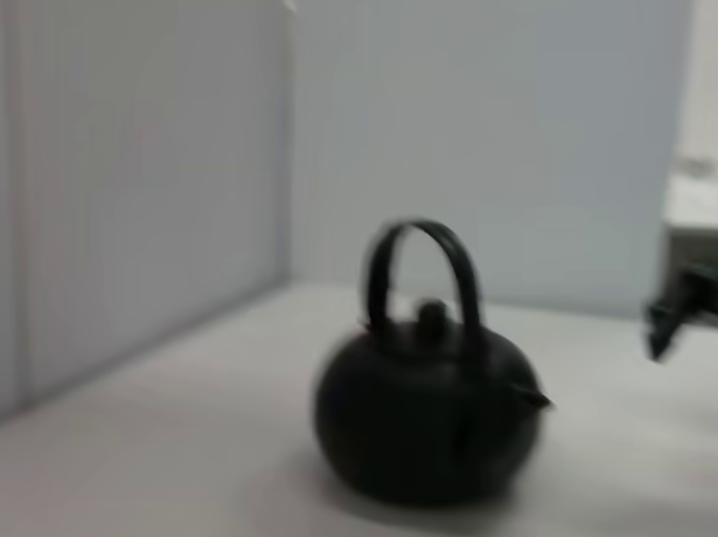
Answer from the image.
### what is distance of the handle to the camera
about 0.454 m

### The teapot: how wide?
about 0.109 m

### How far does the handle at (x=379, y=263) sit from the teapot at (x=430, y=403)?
about 0.079 m

